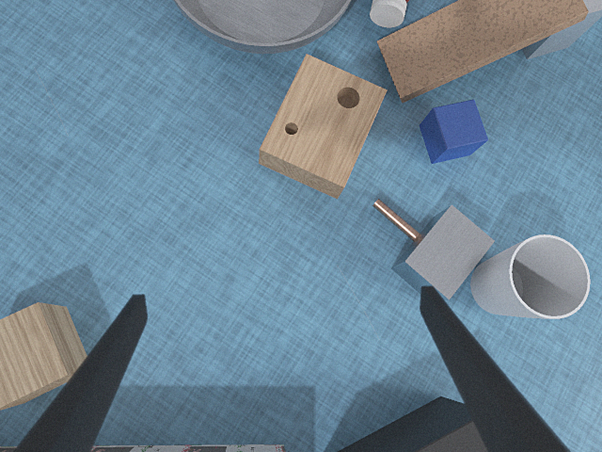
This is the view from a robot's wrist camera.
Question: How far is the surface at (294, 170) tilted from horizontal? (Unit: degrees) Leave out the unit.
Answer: 89

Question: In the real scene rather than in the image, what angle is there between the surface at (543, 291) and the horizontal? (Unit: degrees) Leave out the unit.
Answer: 85

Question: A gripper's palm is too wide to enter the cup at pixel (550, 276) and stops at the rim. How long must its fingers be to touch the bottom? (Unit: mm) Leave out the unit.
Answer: 75

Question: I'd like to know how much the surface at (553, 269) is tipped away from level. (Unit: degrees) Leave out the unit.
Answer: 86

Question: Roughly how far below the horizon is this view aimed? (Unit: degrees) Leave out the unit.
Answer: 77

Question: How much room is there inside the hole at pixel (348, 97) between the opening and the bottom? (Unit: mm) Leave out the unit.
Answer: 16

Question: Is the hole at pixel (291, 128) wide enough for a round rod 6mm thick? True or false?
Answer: true

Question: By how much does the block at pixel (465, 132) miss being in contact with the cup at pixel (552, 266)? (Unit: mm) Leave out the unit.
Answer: 90

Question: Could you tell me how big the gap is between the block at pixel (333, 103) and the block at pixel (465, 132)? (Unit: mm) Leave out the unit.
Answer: 40

